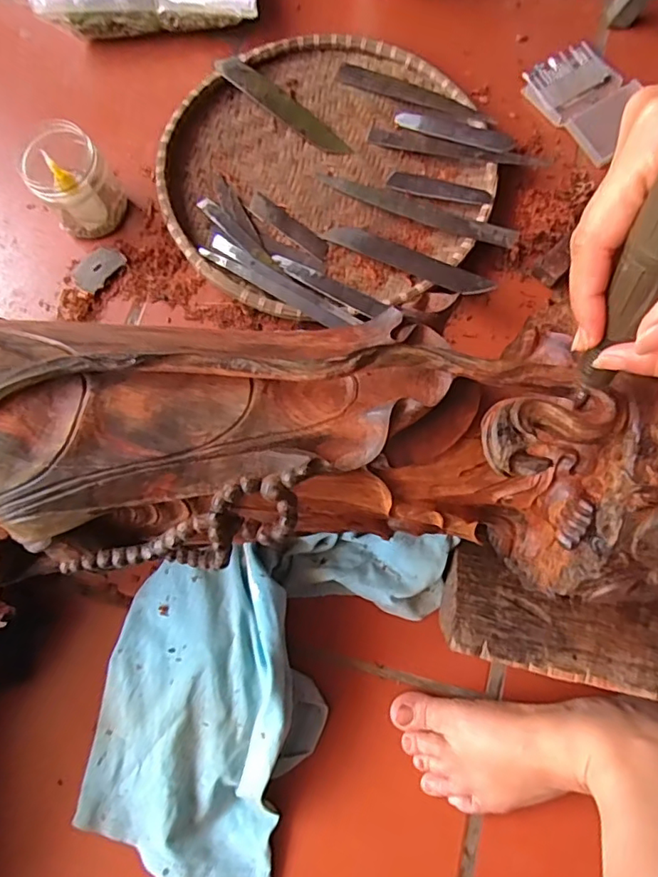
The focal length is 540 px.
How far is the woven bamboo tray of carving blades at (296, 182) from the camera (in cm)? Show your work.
Edges: (155, 178), (497, 178)
Physical size ≈ 35.7 cm
Size in the image = 497 − 155 = 342 px
Distance = focal length × physical size ÷ size in the image = 540 × 35.7 ÷ 342 = 56.4 cm
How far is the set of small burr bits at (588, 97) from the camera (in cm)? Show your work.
Edges: (522, 73), (610, 160)
Physical size ≈ 13.7 cm
Size in the image = √((610 − 522)² + (160 − 73)²) = 124 px
Distance = focal length × physical size ÷ size in the image = 540 × 13.7 ÷ 124 = 59.7 cm
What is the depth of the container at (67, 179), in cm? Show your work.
Edges: (34, 136), (118, 228)
Physical size ≈ 12.2 cm
Size in the image = √((118 − 34)² + (228 − 136)²) = 125 px
Distance = focal length × physical size ÷ size in the image = 540 × 12.2 ÷ 125 = 52.7 cm
